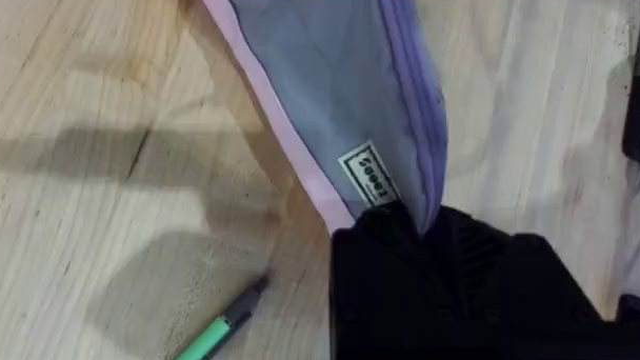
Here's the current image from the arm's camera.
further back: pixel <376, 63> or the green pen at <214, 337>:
The green pen at <214, 337>
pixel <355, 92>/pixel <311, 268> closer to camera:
Pixel <355, 92>
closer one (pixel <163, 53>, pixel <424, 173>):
Pixel <424, 173>
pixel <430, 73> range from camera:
0.167m
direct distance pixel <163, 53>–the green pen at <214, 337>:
0.166m
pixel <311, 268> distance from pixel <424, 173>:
0.110m
